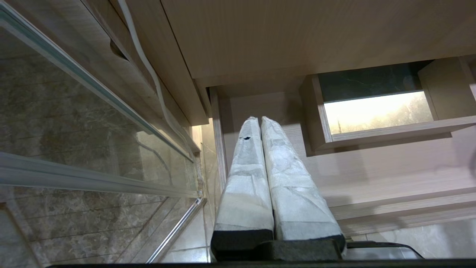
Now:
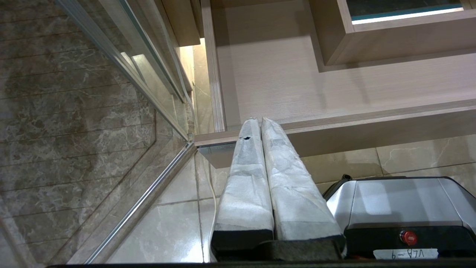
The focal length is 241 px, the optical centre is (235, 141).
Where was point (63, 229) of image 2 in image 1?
out of view
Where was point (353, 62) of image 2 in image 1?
[335, 148]
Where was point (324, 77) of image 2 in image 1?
[311, 161]
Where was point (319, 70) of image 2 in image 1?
[307, 155]
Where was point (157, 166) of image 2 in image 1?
[171, 218]
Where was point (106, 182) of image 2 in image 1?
[128, 232]
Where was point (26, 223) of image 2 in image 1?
out of view
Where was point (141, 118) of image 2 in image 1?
[159, 174]
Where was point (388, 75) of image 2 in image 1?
[363, 159]
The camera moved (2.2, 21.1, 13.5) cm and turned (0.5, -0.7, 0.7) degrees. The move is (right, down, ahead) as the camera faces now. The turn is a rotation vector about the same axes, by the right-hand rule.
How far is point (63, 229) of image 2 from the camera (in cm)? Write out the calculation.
Match in image 1: out of view, so can't triangulate
Estimated depth ≈ 68.8 cm
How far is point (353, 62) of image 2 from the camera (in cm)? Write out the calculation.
Match in image 1: (335, 148)
Lens distortion: small
Corrected for the turn = (335, 148) rotated by (-0.5, 0.7, -0.7) degrees = (339, 149)
Parallax in y = 149 − 62 = 87 px
Pixels from centre = 149 − 141 = 8 px
Depth = (focal length × move down − pixels from centre × move ahead) / parallax = (241 × 21.1 − 8 × 13.5) / 87 = (5085.1 − 108) / 87 = 4977.1 / 87 = 57.2 cm
